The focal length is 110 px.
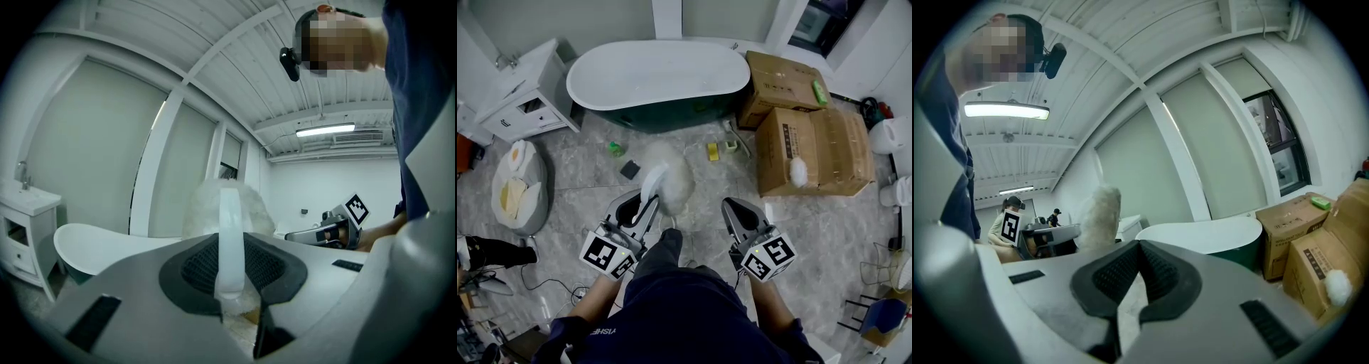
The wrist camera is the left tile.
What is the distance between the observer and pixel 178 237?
4.470 feet

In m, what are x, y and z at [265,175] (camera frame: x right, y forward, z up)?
(1.084, 3.056, 0.197)

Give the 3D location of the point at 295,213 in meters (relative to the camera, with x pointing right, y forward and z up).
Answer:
(1.861, 2.655, -0.886)

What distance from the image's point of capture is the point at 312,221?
7.635 ft

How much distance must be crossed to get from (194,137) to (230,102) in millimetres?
917

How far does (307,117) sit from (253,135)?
47.56 inches

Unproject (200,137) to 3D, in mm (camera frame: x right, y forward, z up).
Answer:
(-468, 1659, 743)

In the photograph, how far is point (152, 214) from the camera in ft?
3.705

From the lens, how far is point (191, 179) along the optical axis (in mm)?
1552

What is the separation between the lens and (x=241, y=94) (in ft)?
4.996

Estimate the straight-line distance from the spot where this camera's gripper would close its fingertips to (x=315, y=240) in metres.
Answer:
0.179

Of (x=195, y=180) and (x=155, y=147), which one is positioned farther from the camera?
(x=195, y=180)

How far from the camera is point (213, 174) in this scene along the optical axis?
1672 mm

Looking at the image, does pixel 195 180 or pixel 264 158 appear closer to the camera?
pixel 195 180

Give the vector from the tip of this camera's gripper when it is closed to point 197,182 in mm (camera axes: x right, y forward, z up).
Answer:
(-496, 1524, 58)

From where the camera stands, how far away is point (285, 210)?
2837 millimetres

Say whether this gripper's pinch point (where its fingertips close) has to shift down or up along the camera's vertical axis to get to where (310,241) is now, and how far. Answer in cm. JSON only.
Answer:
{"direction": "down", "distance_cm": 6.3}

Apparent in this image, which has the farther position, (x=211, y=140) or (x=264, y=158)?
(x=264, y=158)

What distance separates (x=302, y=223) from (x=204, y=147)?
3057 millimetres

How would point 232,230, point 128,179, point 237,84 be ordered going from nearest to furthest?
point 232,230 → point 128,179 → point 237,84

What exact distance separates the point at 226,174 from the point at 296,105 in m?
1.943

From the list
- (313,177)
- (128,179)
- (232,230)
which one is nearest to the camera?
(232,230)

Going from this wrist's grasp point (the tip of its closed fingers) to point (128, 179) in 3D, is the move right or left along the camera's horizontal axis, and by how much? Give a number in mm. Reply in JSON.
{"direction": "left", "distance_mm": 1112}

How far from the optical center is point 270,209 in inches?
121.90

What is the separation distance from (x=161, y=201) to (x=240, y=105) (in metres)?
2.092

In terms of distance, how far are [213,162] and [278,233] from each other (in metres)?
2.319

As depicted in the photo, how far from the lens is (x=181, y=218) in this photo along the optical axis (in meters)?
1.423
